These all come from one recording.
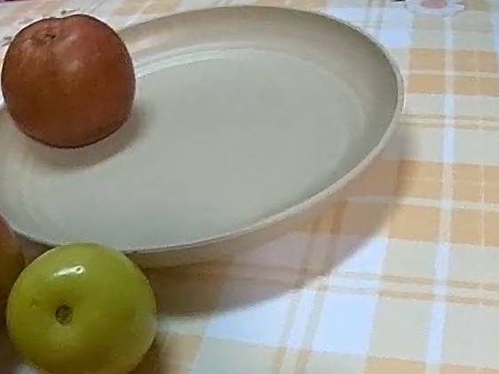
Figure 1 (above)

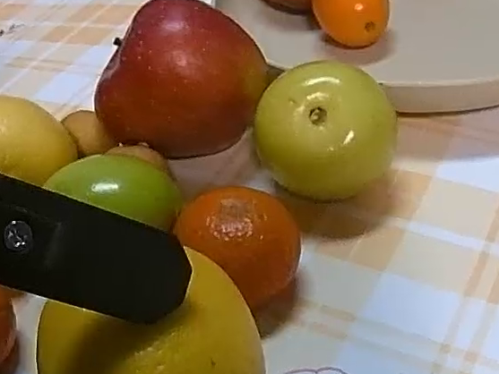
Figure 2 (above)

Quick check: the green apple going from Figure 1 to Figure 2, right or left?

Right.

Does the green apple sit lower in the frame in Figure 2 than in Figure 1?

No.

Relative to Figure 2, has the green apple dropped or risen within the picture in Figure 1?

Dropped.

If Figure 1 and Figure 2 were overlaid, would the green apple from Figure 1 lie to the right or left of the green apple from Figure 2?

Left.

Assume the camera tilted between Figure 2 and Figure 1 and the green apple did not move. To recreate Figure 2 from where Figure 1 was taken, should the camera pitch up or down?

Down.

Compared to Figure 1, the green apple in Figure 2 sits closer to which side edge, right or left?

Right.

